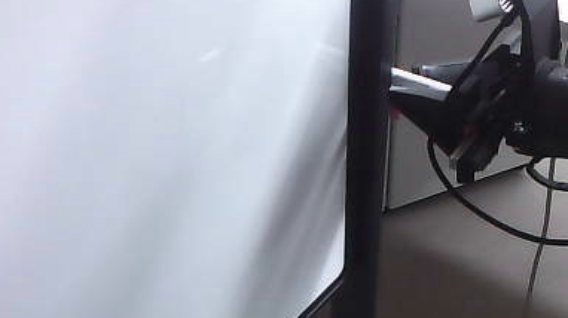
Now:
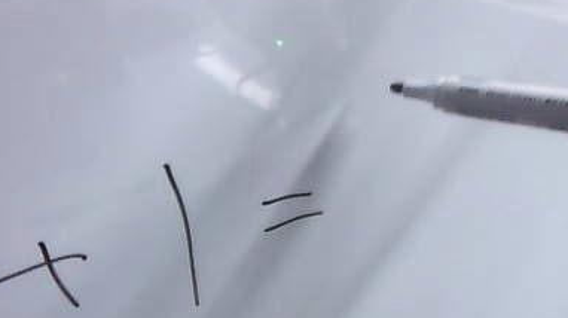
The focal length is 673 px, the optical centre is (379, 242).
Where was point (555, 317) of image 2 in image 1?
[203, 275]
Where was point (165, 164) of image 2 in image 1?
out of view
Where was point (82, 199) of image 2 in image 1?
out of view
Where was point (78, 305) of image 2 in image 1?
out of view
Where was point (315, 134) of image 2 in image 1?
out of view
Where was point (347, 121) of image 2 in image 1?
out of view
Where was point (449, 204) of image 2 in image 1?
out of view
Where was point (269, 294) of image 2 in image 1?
out of view
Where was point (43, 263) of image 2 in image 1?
out of view
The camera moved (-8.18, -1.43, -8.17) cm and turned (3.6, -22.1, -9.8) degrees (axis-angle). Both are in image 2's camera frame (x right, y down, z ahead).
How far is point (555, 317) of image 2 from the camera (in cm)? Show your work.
In image 1: (203, 275)
Lens distortion: small
With the camera's turn undone = (203, 275) rotated by (-3.6, 22.1, 9.8) degrees = (459, 309)
Shift in x = 459 - 555 = -96 px
Pixels from centre = 459 - 379 = 80 px
Depth = (focal length × move right - pixels from centre × move ahead) / shift = (673 × (-8.18) - 80 × (-8.17)) / (-96) = (-5505.14 - (-653.6)) / (-96) = -4851.54 / (-96) = 50.5 cm
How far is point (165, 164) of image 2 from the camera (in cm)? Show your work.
In image 1: out of view, so can't triangulate
Estimated depth ≈ 26.3 cm
